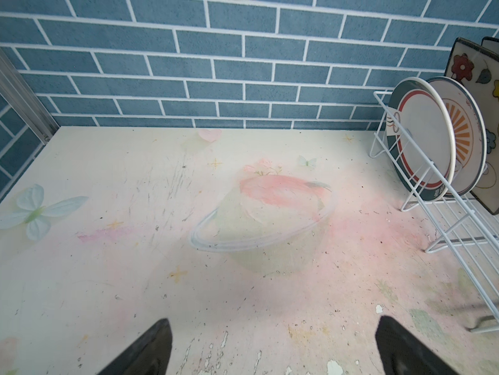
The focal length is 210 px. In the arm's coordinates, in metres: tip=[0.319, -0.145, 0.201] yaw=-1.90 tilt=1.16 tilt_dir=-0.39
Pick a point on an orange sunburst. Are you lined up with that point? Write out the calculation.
Orange sunburst: at (464, 130)
Going straight down, the gripper lands at: (254, 359)
Gap right in the image ≈ 0.275 m
Gap up in the image ≈ 0.237 m
Image right, in the arm's axes = (cos(yaw), sin(yaw)) = (cos(-1.90), sin(-1.90)) = (-0.323, -0.946)
Image up, in the arm's axes = (-sin(yaw), cos(yaw)) = (0.946, -0.323)
Move = gap right × image right + gap up × image up = 0.275 × (-0.323, -0.946) + 0.237 × (0.946, -0.323) = (0.135, -0.337) m
New position = tip + move = (0.319, -0.145) + (0.135, -0.337) = (0.454, -0.482) m
Distance to move = √(0.135² + (-0.337)²) = 0.363 m
Lined up (within 0.02 m)? 0.363 ≥ 0.02, so no
